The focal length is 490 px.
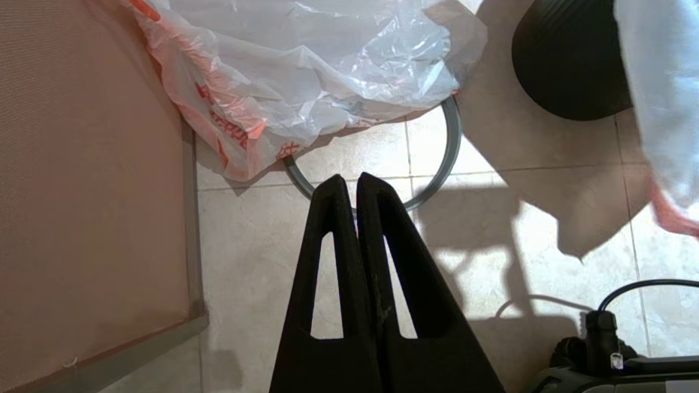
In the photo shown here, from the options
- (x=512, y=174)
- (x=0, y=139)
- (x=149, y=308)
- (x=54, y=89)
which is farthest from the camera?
(x=512, y=174)

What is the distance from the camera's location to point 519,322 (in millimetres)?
688

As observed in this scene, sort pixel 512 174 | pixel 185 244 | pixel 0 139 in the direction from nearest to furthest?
1. pixel 0 139
2. pixel 185 244
3. pixel 512 174

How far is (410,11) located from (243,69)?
27.4cm

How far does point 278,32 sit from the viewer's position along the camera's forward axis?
521mm

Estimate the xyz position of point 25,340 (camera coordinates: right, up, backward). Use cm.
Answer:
(-19.1, -8.5, -27.0)

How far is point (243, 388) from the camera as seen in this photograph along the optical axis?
64.0 cm

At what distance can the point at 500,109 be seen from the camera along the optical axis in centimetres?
73.7

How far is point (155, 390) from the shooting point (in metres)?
0.629

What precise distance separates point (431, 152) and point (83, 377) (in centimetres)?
52.6

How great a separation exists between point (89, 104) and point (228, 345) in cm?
39.6

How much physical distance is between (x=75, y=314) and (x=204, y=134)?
0.244 metres

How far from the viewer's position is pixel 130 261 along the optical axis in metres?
0.420

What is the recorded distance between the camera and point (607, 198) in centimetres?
72.7

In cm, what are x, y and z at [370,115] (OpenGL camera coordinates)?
(2.6, 10.9, -67.0)

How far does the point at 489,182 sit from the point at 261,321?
1.219 ft

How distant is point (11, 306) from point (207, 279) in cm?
39.6

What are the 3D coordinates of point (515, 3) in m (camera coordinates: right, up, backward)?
(0.247, 0.290, -0.771)

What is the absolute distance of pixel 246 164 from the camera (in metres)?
0.539

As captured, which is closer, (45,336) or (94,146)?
(45,336)

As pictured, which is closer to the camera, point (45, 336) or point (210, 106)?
point (45, 336)

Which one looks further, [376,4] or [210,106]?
[376,4]

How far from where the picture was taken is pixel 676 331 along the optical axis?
0.706m
